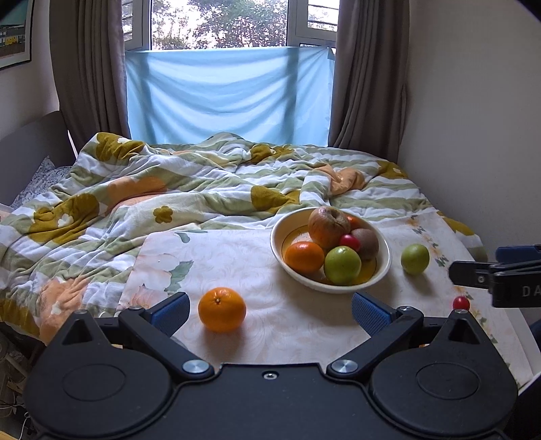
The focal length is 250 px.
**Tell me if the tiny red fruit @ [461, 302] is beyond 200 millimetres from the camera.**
yes

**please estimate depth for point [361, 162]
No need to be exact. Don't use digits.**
one thousand one hundred fifty-nine millimetres

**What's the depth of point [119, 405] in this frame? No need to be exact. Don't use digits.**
forty millimetres

